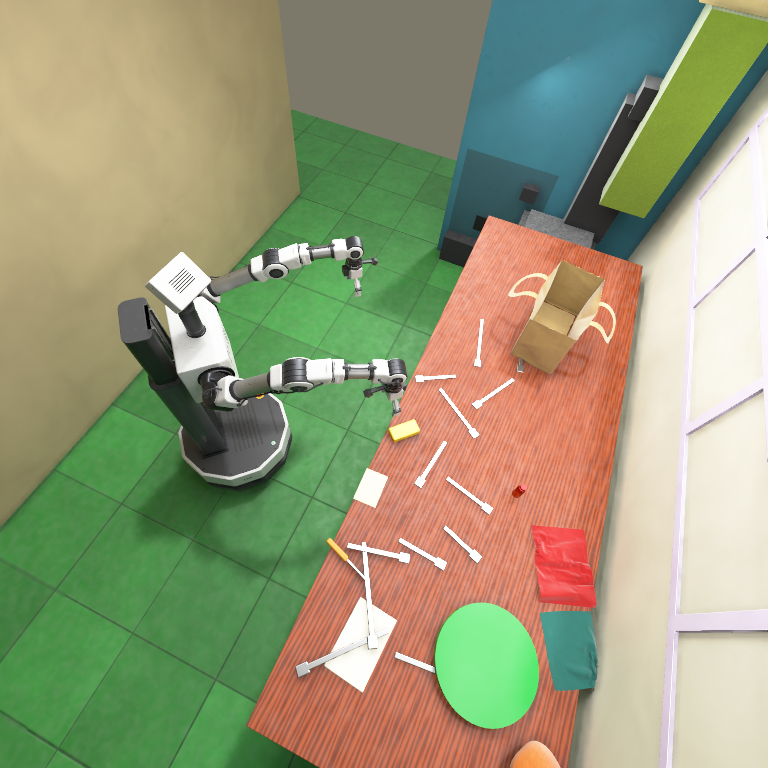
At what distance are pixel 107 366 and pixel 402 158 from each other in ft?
10.357

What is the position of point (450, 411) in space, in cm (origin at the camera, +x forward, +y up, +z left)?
(179.7, -11.7, -28.3)

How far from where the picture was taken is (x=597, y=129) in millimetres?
2324

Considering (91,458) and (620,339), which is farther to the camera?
(91,458)

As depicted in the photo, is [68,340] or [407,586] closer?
[407,586]

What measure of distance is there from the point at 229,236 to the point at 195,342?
1.759 meters

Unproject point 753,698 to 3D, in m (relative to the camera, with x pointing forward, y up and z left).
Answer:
(0.818, -0.609, -0.715)

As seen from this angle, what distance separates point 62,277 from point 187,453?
3.271 feet

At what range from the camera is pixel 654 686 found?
107.9 cm

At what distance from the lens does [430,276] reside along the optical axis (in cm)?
326.4

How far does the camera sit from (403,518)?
155.5cm

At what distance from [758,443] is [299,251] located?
4.964 feet

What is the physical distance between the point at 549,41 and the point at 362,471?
2434mm

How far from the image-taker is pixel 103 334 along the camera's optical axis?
7.527 ft

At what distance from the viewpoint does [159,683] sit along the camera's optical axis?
1.874m

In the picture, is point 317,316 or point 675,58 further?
point 317,316

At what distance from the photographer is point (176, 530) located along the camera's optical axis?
86.73 inches

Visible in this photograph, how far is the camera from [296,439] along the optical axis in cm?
250.6

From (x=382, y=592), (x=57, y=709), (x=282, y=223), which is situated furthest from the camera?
(x=282, y=223)

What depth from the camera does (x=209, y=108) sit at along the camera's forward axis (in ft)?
7.816

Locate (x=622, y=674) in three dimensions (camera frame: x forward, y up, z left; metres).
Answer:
(1.218, -0.838, -0.688)

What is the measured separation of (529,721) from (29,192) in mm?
2610

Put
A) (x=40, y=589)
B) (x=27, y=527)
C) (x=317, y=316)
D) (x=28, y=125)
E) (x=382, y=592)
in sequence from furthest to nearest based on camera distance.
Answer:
(x=317, y=316), (x=27, y=527), (x=40, y=589), (x=28, y=125), (x=382, y=592)
